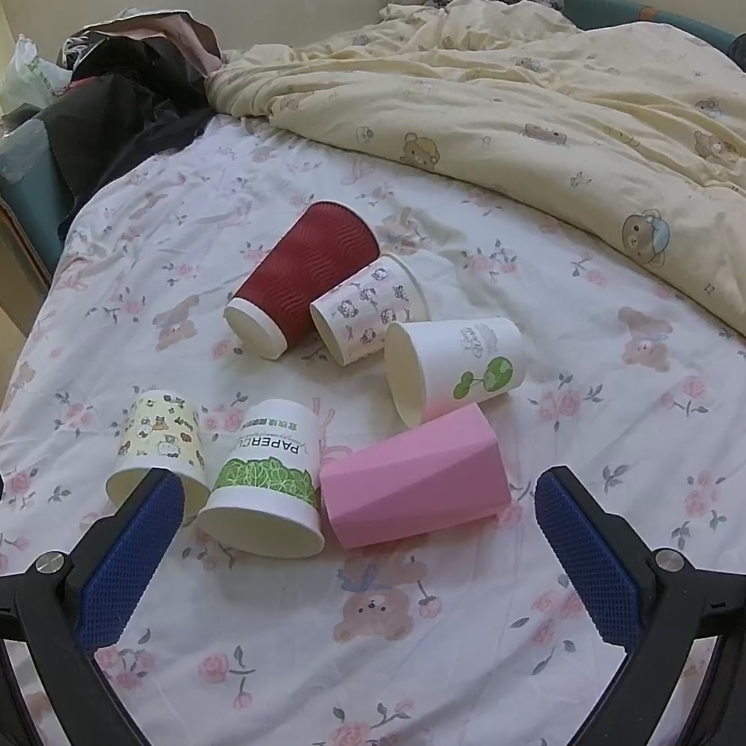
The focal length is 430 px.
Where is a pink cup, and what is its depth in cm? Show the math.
Pixel: (440, 475)
Endpoints: (325, 505), (500, 454)
Size in the image = √((500 - 325)² + (505 - 454)²) = 182 px
Real size ≈ 9.5 cm
Depth = focal length · real size / size in the image = 430 · 9.5 / 182 = 22.4 cm
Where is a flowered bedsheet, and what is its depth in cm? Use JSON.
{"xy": [262, 673], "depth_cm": 18.8}
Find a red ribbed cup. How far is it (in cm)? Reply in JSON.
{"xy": [328, 243], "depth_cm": 34.8}
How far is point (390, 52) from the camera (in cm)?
94.5
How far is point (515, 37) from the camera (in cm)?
83.4
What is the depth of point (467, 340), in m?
0.262
